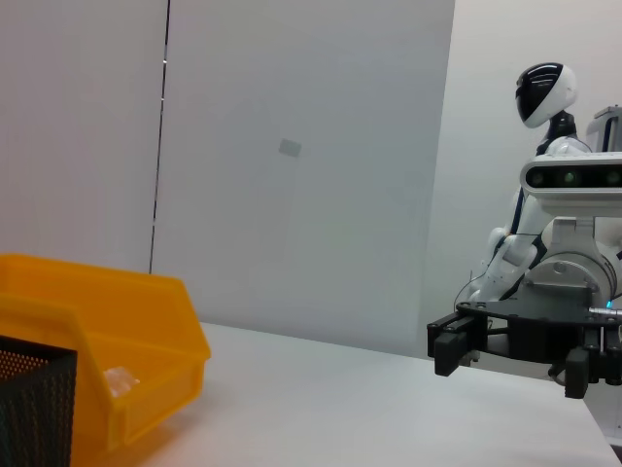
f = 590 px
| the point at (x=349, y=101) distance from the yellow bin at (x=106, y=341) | 0.460 m. |
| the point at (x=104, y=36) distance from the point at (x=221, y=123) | 0.193 m. |
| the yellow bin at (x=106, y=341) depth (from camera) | 0.532 m. |
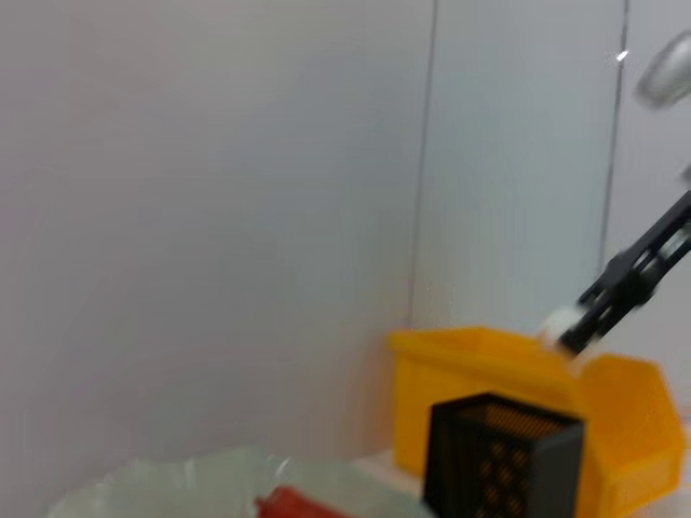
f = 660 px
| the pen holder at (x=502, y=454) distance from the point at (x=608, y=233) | 0.630 m. |
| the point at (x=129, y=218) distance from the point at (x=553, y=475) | 0.315 m. |
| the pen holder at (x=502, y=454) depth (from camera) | 0.375 m. |
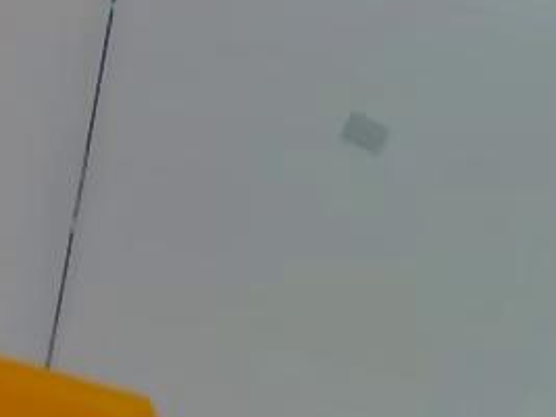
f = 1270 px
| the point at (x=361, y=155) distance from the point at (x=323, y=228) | 0.056 m. |
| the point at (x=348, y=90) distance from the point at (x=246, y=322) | 0.174 m. |
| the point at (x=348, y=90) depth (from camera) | 0.870 m. |
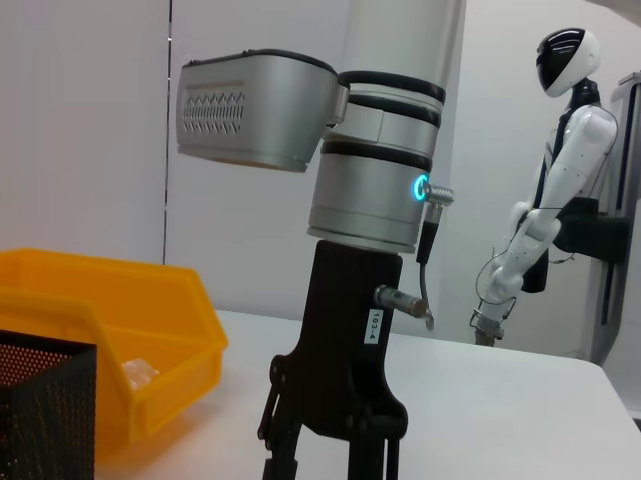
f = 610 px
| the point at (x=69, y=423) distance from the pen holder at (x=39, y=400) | 0.034 m. |
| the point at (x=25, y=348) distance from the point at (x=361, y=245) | 0.214 m. |
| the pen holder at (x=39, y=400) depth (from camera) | 0.302 m. |
